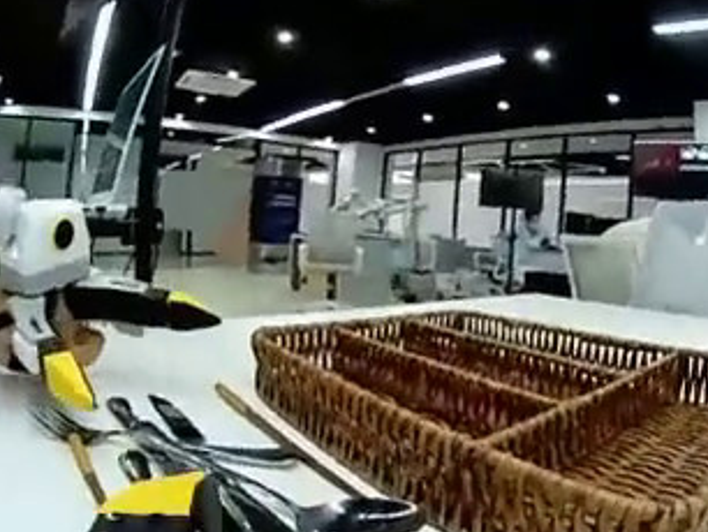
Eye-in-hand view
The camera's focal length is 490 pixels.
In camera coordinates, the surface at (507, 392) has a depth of 10.9 in.
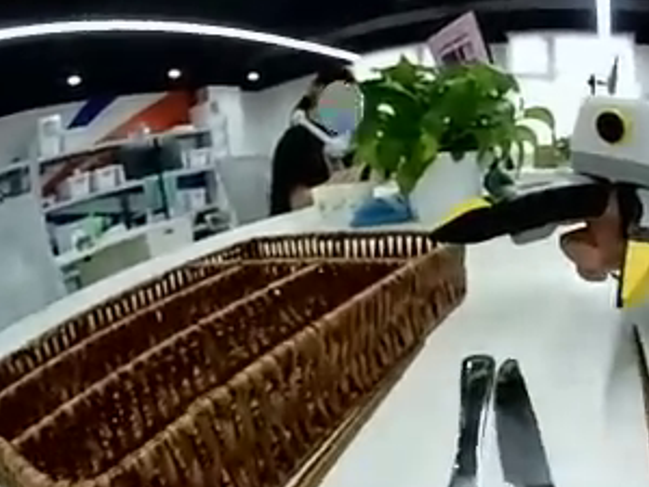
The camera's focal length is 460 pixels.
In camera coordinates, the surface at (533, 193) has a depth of 11.5 in.
